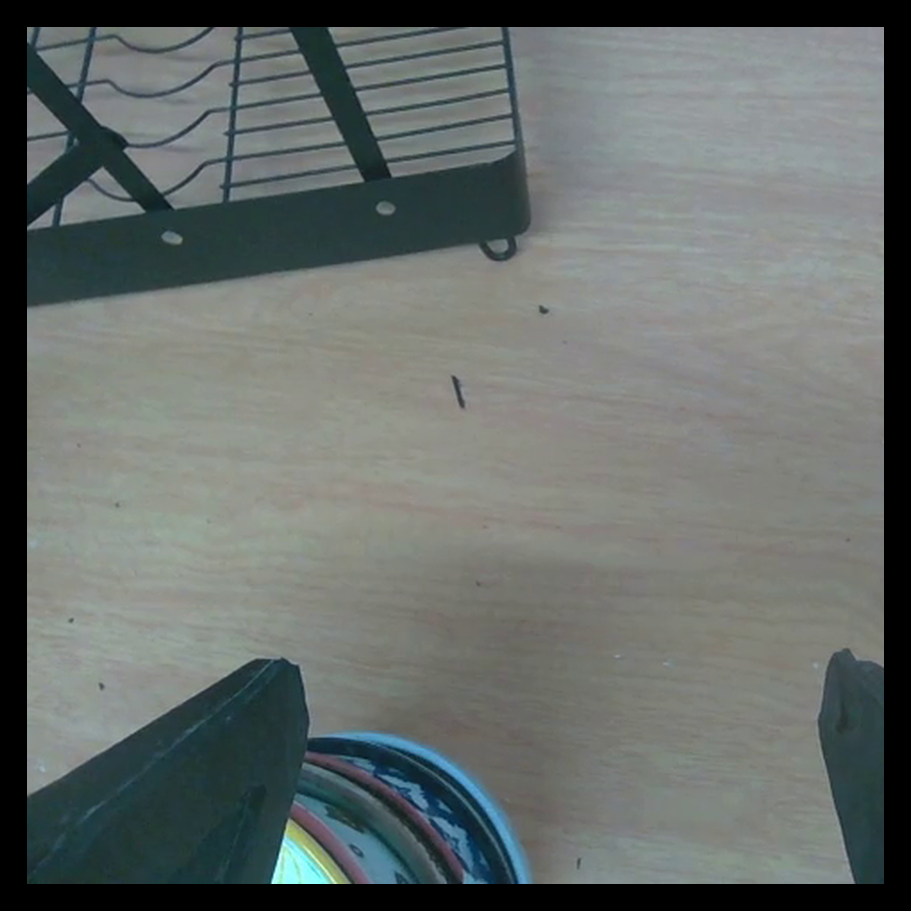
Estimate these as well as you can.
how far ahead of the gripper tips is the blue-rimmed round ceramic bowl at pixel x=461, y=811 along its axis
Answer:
5.9 centimetres
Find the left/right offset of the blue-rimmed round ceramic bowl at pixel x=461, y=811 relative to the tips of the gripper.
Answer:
Left by 2.8 centimetres
